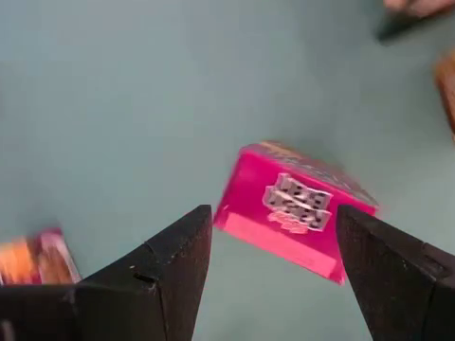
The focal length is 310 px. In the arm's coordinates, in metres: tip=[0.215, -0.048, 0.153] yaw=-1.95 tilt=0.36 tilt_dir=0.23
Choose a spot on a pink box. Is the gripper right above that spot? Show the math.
Pink box: pixel (286, 190)
Spot straight below the gripper: (292, 206)
Error right in the picture ≈ -0.002 m
Error up in the picture ≈ 0.008 m
Picture right, in the arm's axes = (cos(yaw), sin(yaw)) = (cos(-1.95), sin(-1.95)) = (-0.370, -0.929)
Picture up, in the arm's axes = (-sin(yaw), cos(yaw)) = (0.929, -0.370)
Move = error right × picture right + error up × picture up = -0.002 × (-0.370, -0.929) + 0.008 × (0.929, -0.370) = (0.008, -0.001) m
Target = tip + move = (0.215, -0.048) + (0.008, -0.001) = (0.223, -0.049) m
Distance to move = √(0.008² + (-0.001)²) = 0.008 m
Lined up (within 0.02 m)? 0.008 < 0.02, so yes
